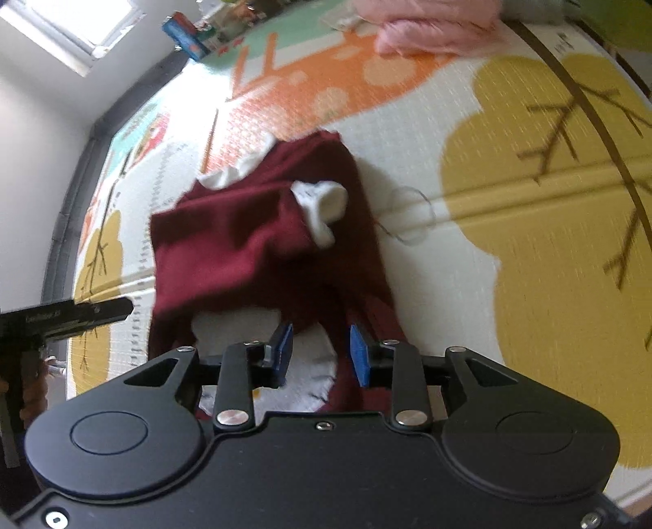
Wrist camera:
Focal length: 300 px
**Give me the range from the camera to the spot at (213, 11). Give it in cm.**
I'd estimate 51.4 cm.

**By how much does the camera's distance to the spot at (109, 134) exceed its distance to the spot at (107, 475) (cm)?**
Depth difference is 145.2 cm.

**Is the spot at (258, 303) further back in the scene than the spot at (405, 462)?**
yes

**Please tell me the depth of the spot at (551, 127) as seen from the camera. Give it in cm.**
Somewhere near 20.6 cm.

